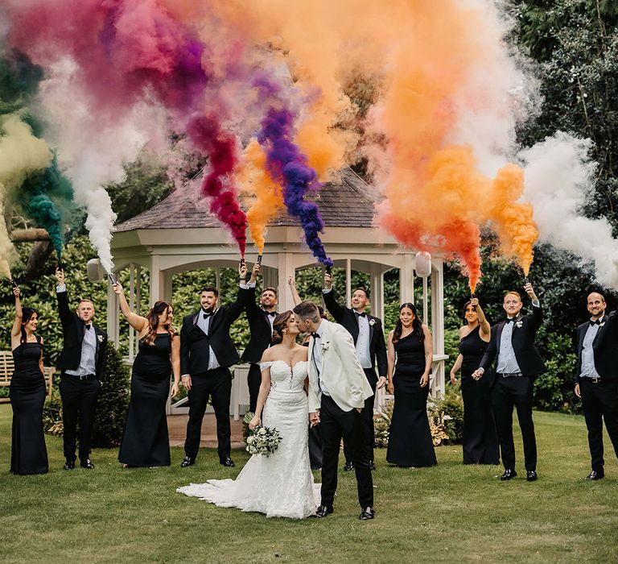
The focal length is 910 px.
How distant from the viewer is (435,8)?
1038cm

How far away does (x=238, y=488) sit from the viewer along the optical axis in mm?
8844

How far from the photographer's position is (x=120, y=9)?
369 inches

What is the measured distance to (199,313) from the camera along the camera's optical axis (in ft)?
36.9

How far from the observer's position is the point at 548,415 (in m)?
17.4

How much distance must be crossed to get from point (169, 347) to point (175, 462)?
144 cm

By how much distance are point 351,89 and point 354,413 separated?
16.7 ft

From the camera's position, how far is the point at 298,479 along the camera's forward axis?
8414 millimetres

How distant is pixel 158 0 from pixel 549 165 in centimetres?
500

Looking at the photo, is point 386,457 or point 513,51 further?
point 513,51

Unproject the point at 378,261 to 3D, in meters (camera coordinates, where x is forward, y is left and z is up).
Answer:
(13.36, -1.02, 0.30)

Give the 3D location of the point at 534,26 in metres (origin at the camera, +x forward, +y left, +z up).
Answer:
(18.47, -4.58, 5.18)

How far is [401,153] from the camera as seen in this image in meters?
11.1

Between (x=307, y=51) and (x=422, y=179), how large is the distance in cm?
200

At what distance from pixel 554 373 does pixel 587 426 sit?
849cm

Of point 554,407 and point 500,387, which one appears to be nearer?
point 500,387

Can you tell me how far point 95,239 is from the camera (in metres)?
10.7

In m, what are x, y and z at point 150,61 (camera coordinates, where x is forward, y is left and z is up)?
(9.70, 1.68, 2.34)

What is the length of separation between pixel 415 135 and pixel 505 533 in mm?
5094

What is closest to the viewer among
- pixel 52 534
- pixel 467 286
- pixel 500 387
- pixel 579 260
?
pixel 52 534

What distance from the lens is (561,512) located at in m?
8.34

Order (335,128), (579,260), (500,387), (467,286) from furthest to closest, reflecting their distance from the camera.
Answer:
1. (467,286)
2. (579,260)
3. (335,128)
4. (500,387)

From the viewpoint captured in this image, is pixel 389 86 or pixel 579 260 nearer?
pixel 389 86
